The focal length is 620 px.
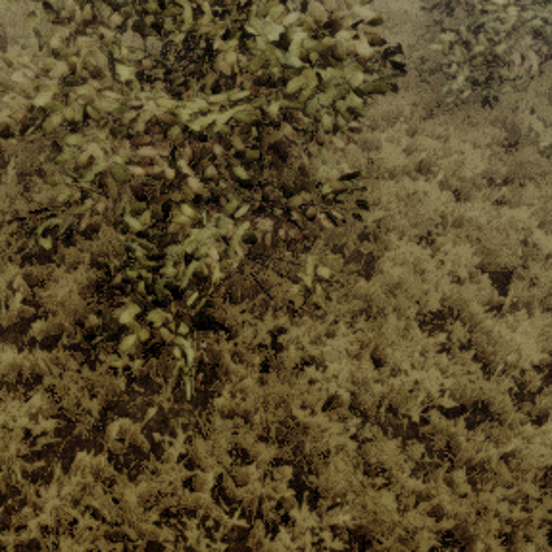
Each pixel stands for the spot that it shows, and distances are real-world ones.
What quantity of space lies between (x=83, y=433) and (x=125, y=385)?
59cm

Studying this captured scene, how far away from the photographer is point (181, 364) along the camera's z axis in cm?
463

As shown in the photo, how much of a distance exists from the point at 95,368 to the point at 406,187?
4229mm

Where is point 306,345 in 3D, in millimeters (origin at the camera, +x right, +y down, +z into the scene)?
(237, 585, 6065)

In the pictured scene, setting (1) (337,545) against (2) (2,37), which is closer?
(1) (337,545)

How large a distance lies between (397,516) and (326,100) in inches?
122

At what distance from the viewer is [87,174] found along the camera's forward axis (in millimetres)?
3766

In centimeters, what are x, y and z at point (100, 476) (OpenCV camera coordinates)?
(-142, 154, 511)

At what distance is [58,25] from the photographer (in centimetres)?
362

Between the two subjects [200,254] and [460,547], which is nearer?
[200,254]

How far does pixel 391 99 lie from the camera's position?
8.73m

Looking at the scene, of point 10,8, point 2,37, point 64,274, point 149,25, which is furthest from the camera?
point 2,37

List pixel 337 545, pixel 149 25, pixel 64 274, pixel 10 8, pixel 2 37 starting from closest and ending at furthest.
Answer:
pixel 10 8, pixel 149 25, pixel 337 545, pixel 64 274, pixel 2 37

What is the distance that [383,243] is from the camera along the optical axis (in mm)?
7507

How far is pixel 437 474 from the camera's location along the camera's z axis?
5.90 metres

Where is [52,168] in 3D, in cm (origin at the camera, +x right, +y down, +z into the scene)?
(-247, -118, 643)

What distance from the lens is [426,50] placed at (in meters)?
9.68

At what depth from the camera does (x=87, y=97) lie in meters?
3.91

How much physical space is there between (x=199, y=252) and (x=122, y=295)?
168cm

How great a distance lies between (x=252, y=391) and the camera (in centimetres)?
554

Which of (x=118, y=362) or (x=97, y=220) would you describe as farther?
(x=118, y=362)

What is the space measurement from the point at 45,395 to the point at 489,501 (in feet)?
11.9

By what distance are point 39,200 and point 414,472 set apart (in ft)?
14.0
